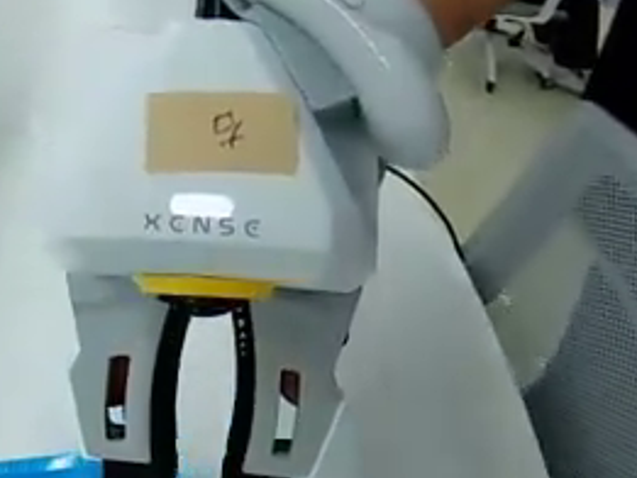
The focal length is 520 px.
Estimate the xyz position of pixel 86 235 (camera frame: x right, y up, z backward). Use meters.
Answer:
(-0.037, 0.002, -0.078)

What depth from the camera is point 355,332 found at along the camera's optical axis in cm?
34.9

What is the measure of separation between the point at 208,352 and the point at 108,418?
0.632ft

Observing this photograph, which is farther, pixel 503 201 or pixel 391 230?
pixel 391 230

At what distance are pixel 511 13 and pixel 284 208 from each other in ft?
6.768

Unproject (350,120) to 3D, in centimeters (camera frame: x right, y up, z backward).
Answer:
(0.7, 2.4, -10.5)

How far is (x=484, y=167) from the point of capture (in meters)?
1.643

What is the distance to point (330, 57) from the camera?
3.63 inches

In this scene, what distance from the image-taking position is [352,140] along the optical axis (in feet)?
0.350

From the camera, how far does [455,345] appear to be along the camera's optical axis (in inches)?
13.70

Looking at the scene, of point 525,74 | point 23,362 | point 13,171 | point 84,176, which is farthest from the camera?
point 525,74

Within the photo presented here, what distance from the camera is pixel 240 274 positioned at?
0.087 meters

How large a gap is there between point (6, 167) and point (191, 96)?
487 mm

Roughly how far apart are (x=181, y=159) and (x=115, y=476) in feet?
0.363

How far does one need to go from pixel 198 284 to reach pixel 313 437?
0.080m

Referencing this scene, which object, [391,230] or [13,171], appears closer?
[391,230]

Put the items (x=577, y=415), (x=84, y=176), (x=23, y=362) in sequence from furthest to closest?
(x=577, y=415)
(x=23, y=362)
(x=84, y=176)

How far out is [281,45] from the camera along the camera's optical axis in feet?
0.307

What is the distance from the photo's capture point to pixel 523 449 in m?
0.300

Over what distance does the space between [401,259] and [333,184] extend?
31.4 cm

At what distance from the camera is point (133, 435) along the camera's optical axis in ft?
0.460

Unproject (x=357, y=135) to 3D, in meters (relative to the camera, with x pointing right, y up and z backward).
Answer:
(0.009, 0.022, -0.108)

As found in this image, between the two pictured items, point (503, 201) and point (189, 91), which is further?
point (503, 201)
